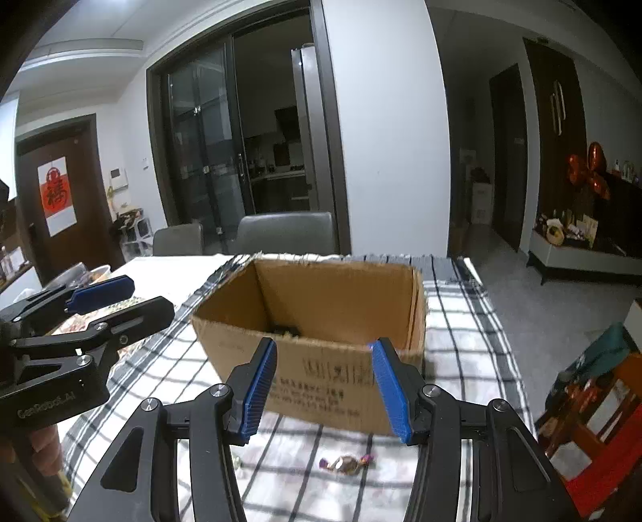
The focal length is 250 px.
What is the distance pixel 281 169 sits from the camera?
3.63 meters

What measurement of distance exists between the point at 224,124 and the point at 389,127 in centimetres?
112.2

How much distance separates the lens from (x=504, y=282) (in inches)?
66.03

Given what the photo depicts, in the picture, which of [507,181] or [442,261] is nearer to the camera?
[442,261]

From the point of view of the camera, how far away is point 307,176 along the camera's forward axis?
63.39 inches

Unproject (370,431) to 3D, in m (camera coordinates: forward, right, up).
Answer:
(0.239, 0.052, -0.177)

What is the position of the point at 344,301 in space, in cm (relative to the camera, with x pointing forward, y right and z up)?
(33.5, 2.6, -3.4)

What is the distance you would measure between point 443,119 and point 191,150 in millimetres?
1771

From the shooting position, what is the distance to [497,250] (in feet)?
7.18

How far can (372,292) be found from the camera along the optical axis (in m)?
0.32

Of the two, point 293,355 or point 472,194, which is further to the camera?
point 472,194

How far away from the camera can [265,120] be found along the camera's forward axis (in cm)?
313.4

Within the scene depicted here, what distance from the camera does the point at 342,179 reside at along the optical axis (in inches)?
52.33

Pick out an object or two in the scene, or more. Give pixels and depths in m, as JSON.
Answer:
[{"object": "checked cloth", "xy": [462, 341], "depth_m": 0.351}, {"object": "gold candy", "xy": [347, 465], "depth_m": 0.203}]

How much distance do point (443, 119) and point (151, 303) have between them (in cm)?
141.3

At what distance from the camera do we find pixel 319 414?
0.804 ft

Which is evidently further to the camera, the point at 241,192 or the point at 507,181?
the point at 507,181

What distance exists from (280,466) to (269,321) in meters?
0.23
